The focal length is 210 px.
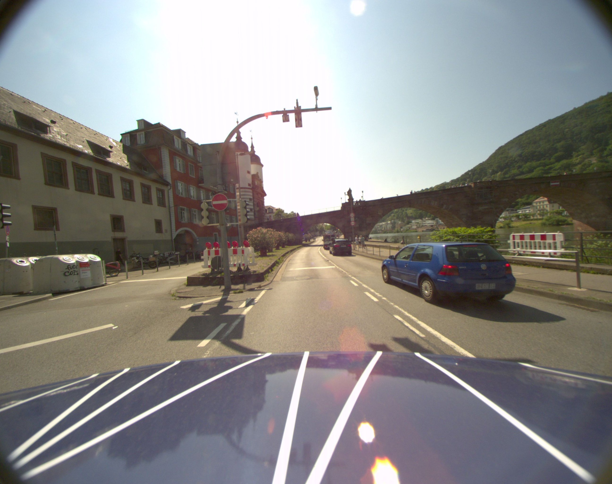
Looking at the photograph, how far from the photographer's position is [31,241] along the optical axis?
1453cm

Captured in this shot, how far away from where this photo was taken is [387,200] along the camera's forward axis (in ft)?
163

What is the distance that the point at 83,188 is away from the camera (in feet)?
60.0

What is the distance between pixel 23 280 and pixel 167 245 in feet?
65.6

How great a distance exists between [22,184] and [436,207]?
60081 mm

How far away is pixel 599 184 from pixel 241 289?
243 ft

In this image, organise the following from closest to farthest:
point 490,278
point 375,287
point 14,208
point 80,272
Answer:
point 490,278
point 375,287
point 80,272
point 14,208

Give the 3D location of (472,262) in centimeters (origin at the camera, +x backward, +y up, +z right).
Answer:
(-554, -46, 425)

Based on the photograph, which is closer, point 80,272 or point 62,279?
point 62,279

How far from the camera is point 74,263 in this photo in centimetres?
900

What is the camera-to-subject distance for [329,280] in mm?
9668

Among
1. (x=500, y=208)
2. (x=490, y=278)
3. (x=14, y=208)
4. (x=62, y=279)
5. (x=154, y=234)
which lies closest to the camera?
(x=490, y=278)

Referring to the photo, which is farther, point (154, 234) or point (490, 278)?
point (154, 234)

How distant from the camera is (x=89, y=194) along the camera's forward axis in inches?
729

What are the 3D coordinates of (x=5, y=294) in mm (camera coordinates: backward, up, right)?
(-8630, -2002, -12118)

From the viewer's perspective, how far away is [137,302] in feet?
23.3

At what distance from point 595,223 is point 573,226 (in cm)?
430

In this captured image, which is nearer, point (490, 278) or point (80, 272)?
point (490, 278)

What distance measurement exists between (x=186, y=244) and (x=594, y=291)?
36.9 meters

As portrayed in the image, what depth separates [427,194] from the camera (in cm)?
4848

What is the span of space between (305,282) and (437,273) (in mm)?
5434

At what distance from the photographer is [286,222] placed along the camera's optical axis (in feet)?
176

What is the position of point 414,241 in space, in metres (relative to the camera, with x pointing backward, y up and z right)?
(-18.57, 0.28, 9.28)
